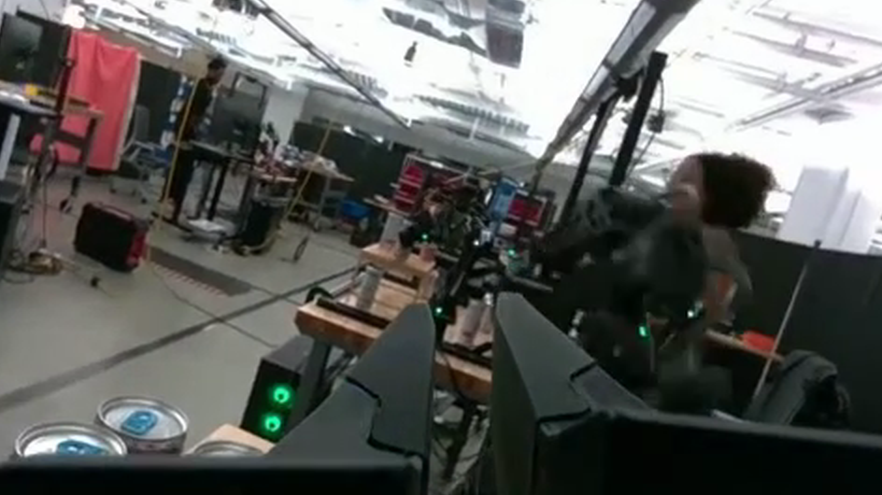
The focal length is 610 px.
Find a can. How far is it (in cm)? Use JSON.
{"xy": [142, 419], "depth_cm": 35.5}
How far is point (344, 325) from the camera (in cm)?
180.9
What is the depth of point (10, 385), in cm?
247.7
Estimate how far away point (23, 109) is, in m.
3.853
